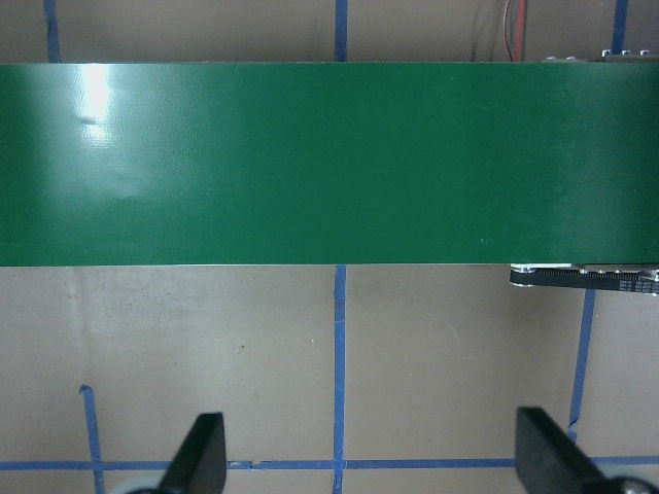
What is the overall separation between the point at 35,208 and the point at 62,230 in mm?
25

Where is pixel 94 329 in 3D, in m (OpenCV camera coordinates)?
(-0.226, 0.079, 0.456)

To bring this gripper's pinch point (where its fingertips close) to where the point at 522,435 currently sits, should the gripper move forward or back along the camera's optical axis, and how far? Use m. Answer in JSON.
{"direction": "back", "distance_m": 0.020}

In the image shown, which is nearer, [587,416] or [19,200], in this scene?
[19,200]

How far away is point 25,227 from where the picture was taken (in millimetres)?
361

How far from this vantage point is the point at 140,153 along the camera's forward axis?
1.155ft

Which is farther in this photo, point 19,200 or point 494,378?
point 494,378

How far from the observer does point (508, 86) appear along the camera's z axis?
0.345 meters

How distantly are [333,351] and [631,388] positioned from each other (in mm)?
303

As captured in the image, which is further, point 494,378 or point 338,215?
point 494,378

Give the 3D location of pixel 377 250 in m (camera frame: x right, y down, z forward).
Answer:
(0.035, 0.003, 0.369)

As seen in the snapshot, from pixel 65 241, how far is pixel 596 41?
0.464 meters

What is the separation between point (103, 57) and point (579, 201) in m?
0.403

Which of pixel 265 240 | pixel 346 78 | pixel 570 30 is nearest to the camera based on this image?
pixel 346 78

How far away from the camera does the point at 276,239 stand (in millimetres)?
366

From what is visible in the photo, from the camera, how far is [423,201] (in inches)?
14.24

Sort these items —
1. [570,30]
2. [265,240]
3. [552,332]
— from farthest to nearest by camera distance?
1. [552,332]
2. [570,30]
3. [265,240]

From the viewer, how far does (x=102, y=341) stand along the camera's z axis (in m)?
0.459

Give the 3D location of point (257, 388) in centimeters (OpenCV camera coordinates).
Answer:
(-7.3, 13.9, 47.2)

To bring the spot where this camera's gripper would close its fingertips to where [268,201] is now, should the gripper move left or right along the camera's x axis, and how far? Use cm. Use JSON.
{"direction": "left", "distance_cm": 5.9}

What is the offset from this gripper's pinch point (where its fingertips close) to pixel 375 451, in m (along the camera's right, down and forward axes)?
(0.033, 0.151, 0.328)

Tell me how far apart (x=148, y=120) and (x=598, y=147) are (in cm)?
33.2

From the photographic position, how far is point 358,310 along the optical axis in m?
0.456

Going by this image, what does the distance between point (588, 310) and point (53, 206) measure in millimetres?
476

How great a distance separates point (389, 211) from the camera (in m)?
0.363

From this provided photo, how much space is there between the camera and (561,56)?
0.409m

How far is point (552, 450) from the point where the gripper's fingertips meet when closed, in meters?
0.060
